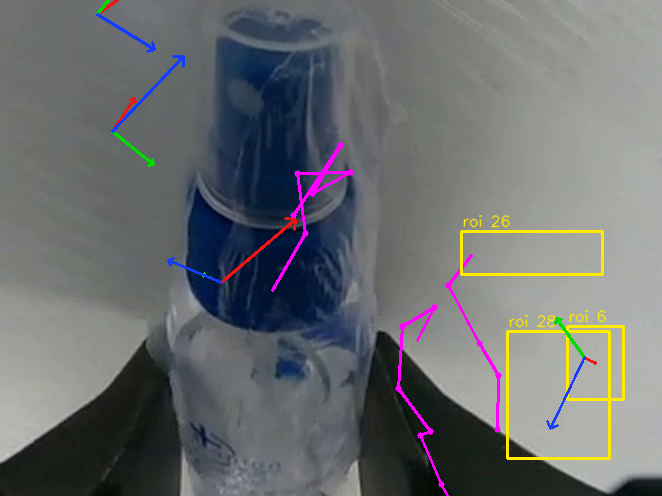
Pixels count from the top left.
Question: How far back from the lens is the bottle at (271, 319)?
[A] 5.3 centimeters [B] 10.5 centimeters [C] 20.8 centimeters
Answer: B

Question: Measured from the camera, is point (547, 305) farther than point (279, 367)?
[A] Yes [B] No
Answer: A

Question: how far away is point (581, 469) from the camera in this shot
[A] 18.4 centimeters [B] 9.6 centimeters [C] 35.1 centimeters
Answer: A

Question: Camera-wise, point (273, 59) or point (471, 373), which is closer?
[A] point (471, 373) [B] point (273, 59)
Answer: B

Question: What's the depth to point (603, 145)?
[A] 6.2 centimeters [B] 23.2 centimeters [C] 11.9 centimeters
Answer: C

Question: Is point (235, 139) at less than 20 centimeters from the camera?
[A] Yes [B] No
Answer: A

